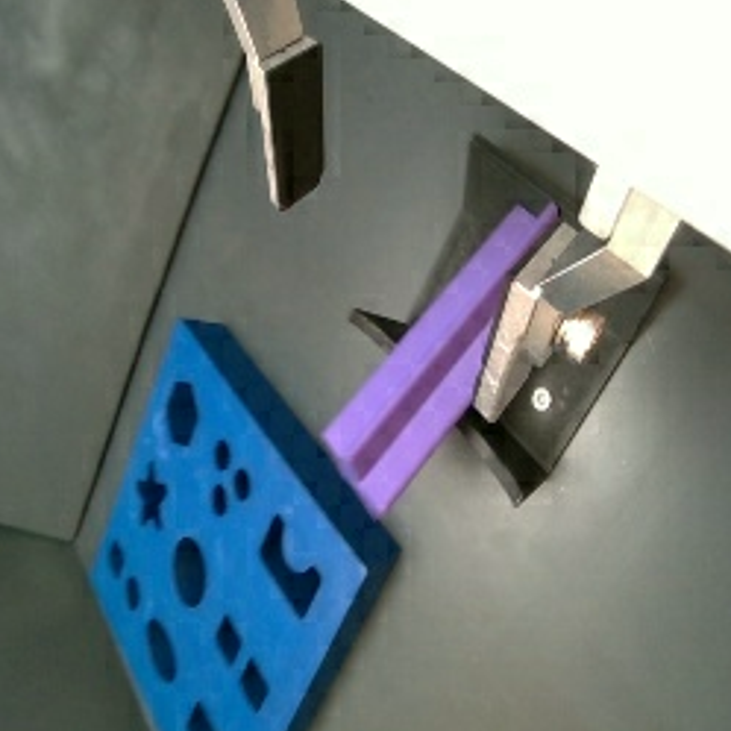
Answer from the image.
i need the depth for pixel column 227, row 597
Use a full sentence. The depth of pixel column 227, row 597 is 346 mm.
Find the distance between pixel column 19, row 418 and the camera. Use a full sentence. The estimated depth of pixel column 19, row 418 from the camera is 482 mm.
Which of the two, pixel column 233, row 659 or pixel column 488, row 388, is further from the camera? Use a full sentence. Comparing how far pixel column 233, row 659 and pixel column 488, row 388 are from the camera, the farther is pixel column 233, row 659.
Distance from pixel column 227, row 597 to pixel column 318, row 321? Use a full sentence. Pixel column 318, row 321 and pixel column 227, row 597 sit about 175 mm from each other.
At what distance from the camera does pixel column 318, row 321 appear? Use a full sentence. Pixel column 318, row 321 lies at roughly 372 mm from the camera.
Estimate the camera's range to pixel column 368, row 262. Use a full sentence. Pixel column 368, row 262 appears at a camera distance of 349 mm.
